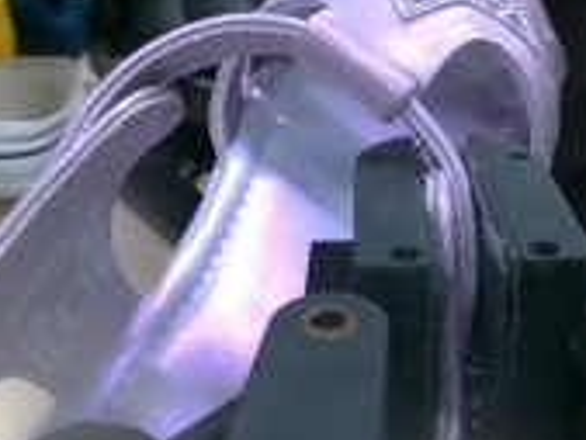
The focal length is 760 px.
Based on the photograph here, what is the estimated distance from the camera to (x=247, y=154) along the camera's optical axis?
146 millimetres

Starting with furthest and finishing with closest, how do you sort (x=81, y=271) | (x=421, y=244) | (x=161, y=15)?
1. (x=161, y=15)
2. (x=81, y=271)
3. (x=421, y=244)

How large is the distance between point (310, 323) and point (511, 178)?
0.121 ft

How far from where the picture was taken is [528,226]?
0.272 ft

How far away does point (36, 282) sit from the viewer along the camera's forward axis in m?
0.13

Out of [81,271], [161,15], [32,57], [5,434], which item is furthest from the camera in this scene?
[32,57]

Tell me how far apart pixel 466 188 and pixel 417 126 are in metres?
0.01

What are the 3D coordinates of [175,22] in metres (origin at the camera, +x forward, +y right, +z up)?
(0.338, -0.052, 0.089)

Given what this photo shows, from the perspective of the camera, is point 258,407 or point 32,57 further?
point 32,57

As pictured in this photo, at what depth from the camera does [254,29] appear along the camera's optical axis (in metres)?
0.12

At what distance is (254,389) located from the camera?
64 mm

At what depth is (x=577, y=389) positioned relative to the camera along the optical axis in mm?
78

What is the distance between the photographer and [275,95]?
0.15 m

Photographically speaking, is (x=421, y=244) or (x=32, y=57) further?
(x=32, y=57)

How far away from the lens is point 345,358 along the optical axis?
2.63 inches

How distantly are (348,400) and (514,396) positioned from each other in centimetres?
2.8

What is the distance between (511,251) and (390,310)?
1.4 centimetres

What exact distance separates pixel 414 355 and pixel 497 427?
0.01 meters

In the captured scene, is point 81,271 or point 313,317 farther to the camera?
point 81,271

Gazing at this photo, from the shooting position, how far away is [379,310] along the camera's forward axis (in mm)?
73

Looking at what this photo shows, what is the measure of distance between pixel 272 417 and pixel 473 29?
3.42 inches

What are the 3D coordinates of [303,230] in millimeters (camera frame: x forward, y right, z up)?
(135, 2, -2)

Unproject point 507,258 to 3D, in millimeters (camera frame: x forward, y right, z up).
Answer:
(81, 23, -4)
